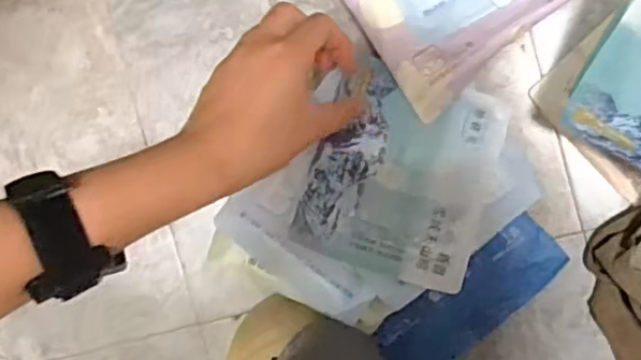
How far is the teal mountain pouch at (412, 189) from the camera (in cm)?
43.8
